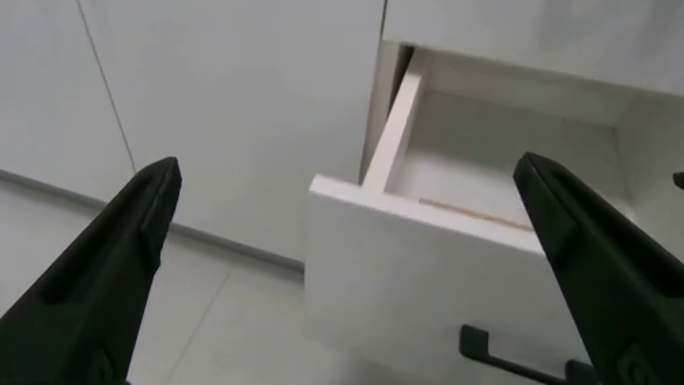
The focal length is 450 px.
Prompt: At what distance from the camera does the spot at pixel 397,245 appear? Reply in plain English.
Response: Somewhere near 12.7 inches.

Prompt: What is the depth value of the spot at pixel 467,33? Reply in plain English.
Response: 17.6 inches, roughly.

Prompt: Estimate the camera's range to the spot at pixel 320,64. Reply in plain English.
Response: Estimated at 20.0 inches.

